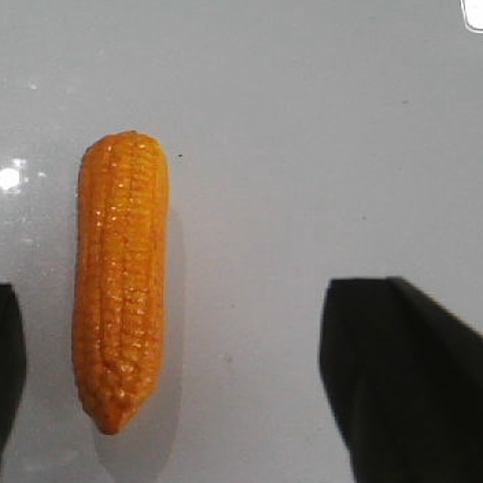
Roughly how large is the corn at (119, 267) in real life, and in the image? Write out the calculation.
Actual span ≈ 13.2 cm
Endpoints: (115, 433), (124, 132)
Span in pixels = sqrt((124 - 115)^2 + (433 - 132)^2) = 301 px
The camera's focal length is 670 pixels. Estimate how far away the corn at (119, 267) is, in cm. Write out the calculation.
Distance from the camera = focal length * actual span / span in pixels = 670 * 13.2 / 301 = 29.4 cm
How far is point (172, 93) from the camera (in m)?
0.39
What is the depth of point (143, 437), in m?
0.29
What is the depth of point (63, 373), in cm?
30.3
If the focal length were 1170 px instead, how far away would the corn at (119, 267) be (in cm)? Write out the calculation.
Distance from the camera = focal length * actual span / span in pixels = 1170 * 13.2 / 301 = 51.3 cm
